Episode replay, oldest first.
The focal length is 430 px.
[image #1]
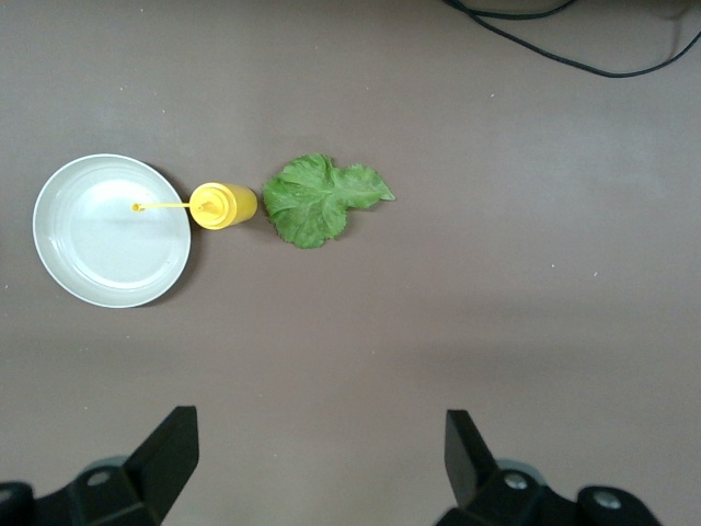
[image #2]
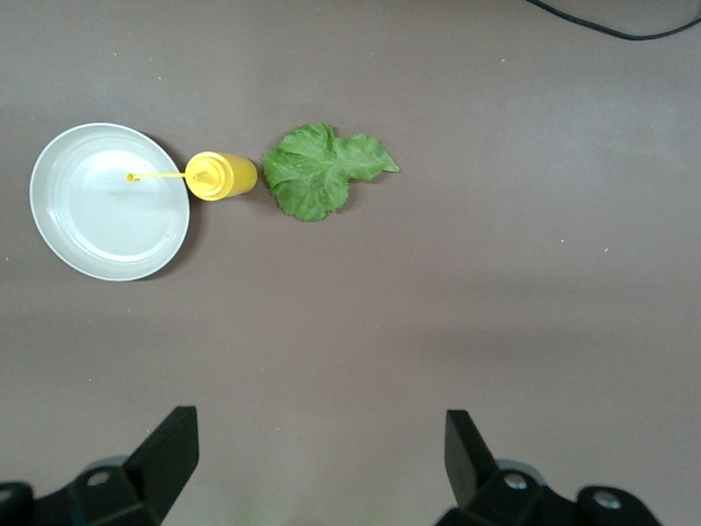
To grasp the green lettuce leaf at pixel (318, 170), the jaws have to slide left.
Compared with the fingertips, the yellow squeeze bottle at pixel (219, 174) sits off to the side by 115 mm left.
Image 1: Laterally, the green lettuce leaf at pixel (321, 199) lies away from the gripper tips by 27 mm left.
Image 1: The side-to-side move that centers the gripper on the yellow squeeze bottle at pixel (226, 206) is 113 mm left.
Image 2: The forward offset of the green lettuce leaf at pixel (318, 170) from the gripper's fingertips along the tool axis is 396 mm.
